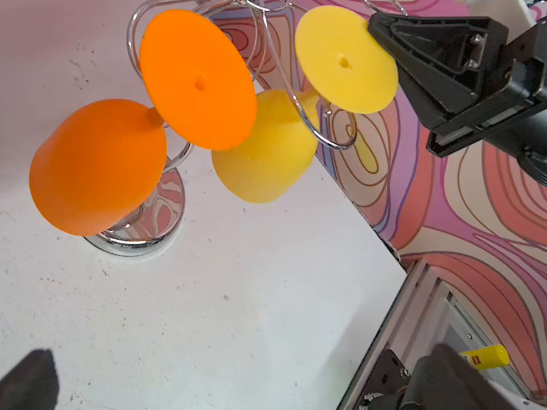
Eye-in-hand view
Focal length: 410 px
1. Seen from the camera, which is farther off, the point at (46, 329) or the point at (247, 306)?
Between the point at (46, 329) and the point at (247, 306), the more distant from the lens is the point at (247, 306).
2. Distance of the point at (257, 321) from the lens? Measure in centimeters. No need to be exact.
The point at (257, 321) sits 54 centimetres from the camera.
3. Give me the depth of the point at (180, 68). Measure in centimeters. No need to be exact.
The distance from the camera to the point at (180, 68) is 20 centimetres.
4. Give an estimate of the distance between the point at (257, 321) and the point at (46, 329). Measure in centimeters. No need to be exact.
The 3D distance between the point at (257, 321) and the point at (46, 329) comes to 25 centimetres.
